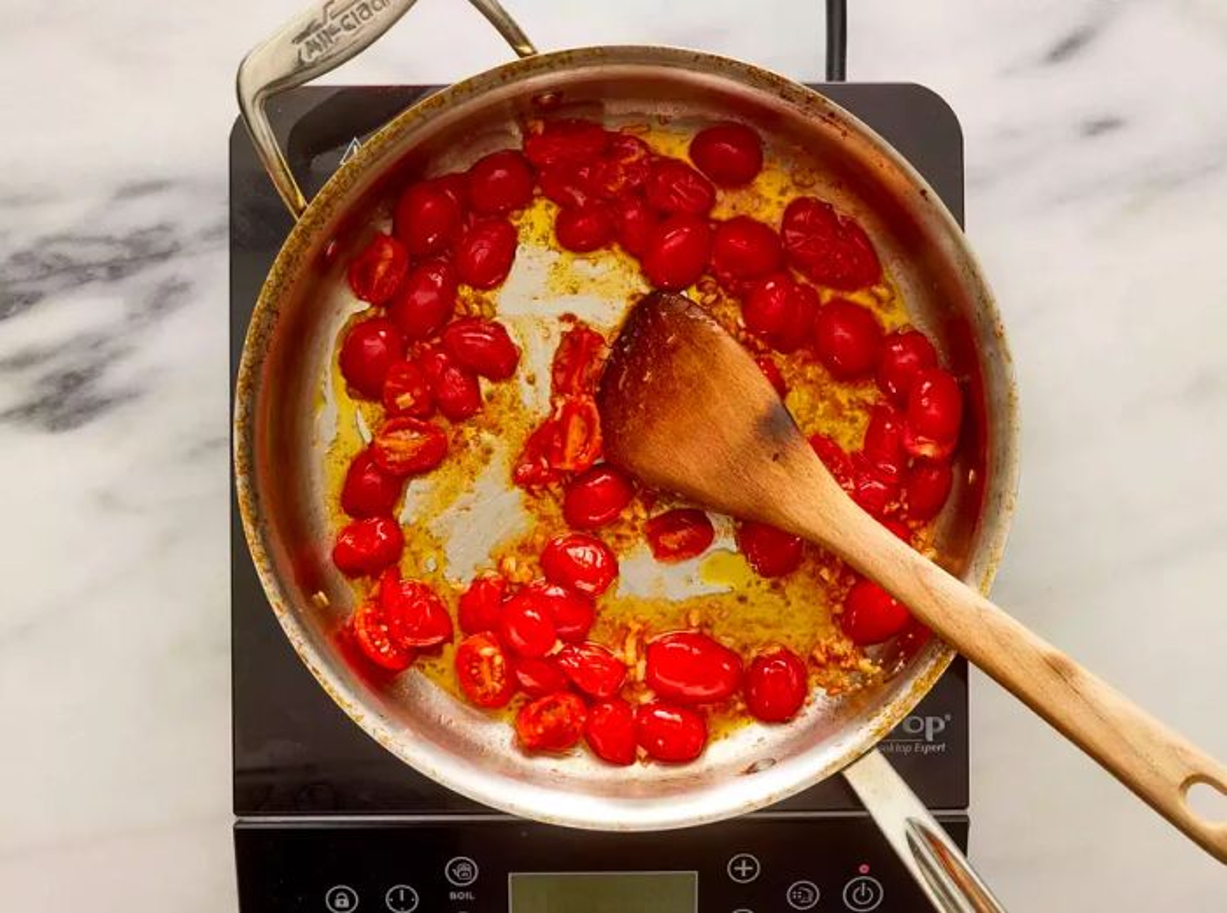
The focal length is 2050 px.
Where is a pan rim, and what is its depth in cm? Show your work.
Position in the image: (468, 771)
Opposite edges: (500, 67), (695, 824)
Size in the image = √((695 - 500)² + (824 - 67)²) = 782 px
True size ≈ 28.6 cm
Depth = focal length × true size / size in the image = 2050 × 28.6 / 782 = 75.0 cm
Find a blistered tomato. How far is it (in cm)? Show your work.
Position in the image: (691, 668)
Opposite edges: (647, 659), (740, 677)
Size in the image = √((740 - 647)² + (677 - 659)²) = 95 px
True size ≈ 3.7 cm
Depth = focal length × true size / size in the image = 2050 × 3.7 / 95 = 79.8 cm
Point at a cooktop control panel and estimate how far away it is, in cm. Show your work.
Position in the image: (572, 868)
Opposite edges: (241, 868), (966, 842)
Size in the image = √((966 - 241)² + (868 - 842)²) = 725 px
True size ≈ 27.9 cm
Depth = focal length × true size / size in the image = 2050 × 27.9 / 725 = 78.9 cm
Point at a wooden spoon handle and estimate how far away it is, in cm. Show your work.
Position in the image: (1043, 679)
Opposite edges: (822, 521), (1226, 822)
Size in the image = √((1226 - 822)² + (822 - 521)²) = 504 px
True size ≈ 17.3 cm
Depth = focal length × true size / size in the image = 2050 × 17.3 / 504 = 70.4 cm
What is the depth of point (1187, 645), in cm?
83.2
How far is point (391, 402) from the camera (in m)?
0.79
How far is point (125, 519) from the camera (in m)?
0.82
